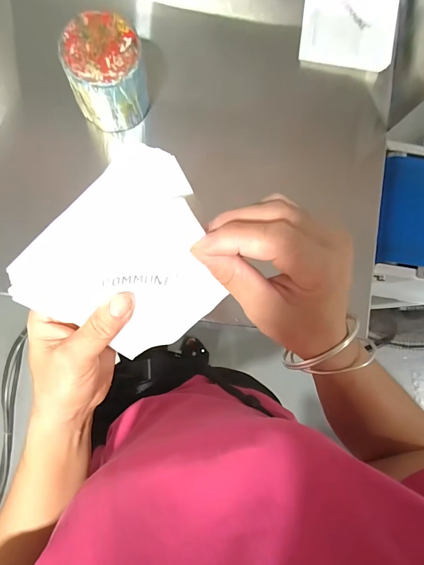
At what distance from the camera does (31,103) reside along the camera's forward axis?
705 millimetres

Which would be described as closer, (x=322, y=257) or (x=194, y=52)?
(x=322, y=257)

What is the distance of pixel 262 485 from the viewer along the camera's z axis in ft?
0.629

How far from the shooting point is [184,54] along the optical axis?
1.747 ft

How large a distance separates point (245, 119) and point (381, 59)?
19.6 cm

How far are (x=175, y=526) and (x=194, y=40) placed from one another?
603mm

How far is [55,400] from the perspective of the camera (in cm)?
21.9

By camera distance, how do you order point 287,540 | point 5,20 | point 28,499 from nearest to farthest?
point 287,540 < point 28,499 < point 5,20

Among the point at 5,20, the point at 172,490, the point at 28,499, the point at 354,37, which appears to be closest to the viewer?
the point at 172,490

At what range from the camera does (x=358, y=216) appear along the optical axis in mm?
510

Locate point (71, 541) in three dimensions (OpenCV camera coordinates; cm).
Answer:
(-8.2, 15.1, 17.5)

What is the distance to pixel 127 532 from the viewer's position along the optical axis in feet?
0.569

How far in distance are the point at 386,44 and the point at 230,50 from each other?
0.703ft

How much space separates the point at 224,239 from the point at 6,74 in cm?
69.3

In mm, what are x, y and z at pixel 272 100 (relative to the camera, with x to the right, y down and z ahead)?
(92, -278, 549)

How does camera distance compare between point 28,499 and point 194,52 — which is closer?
point 28,499

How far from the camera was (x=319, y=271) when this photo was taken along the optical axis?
0.181 m

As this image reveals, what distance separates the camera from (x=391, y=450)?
31.2 centimetres

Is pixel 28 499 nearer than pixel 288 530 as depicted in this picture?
No

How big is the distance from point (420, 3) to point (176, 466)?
0.640 meters

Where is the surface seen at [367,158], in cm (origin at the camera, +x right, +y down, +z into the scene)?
(22.8, -17.9, 51.9)

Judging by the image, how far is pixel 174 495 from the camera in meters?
0.191

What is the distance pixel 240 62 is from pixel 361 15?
0.170 m
